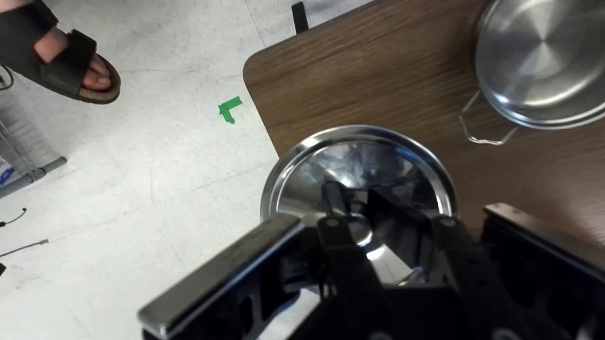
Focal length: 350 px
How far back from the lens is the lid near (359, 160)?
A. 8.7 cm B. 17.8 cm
B
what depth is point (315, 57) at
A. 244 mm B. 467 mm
A
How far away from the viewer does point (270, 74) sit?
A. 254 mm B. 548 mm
A
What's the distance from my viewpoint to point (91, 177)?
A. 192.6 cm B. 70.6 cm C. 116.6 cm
C
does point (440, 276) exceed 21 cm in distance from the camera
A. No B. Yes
A
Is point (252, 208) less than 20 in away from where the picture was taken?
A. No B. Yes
A
